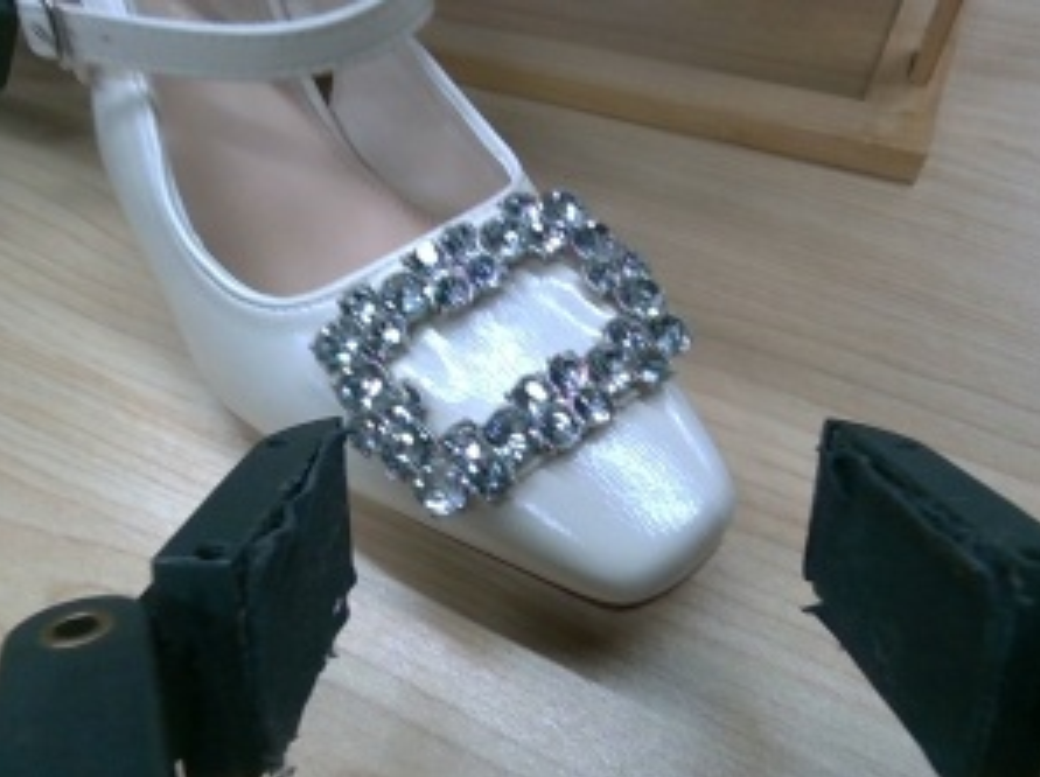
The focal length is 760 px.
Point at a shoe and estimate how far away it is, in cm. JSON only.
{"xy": [404, 295], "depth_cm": 11.8}
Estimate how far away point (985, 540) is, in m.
0.066
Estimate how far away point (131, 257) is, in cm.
20.1
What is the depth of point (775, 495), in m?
0.149
